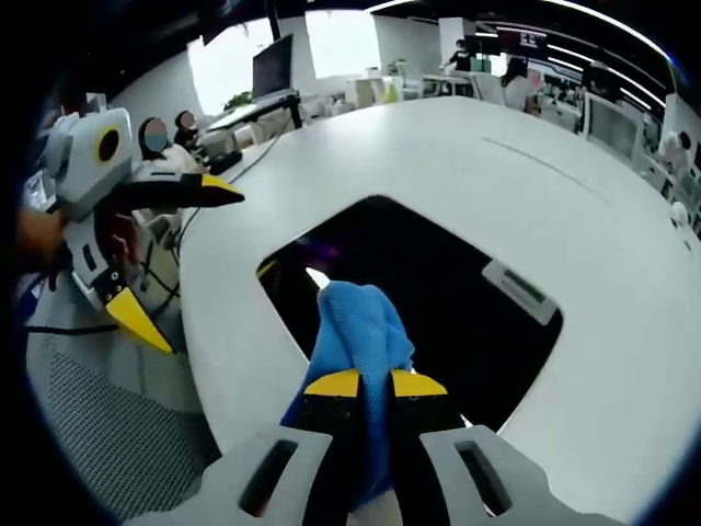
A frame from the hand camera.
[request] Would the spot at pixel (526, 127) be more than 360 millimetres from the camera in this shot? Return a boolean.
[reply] true
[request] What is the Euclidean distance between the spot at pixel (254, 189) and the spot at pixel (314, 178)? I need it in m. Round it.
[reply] 0.11 metres
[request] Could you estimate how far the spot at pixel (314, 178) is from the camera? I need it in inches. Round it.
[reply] 12 inches
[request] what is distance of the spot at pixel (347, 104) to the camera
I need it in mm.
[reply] 3706 millimetres
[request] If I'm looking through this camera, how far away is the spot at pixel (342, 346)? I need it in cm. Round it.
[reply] 11 centimetres
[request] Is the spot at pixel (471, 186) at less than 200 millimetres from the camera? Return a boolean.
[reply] false
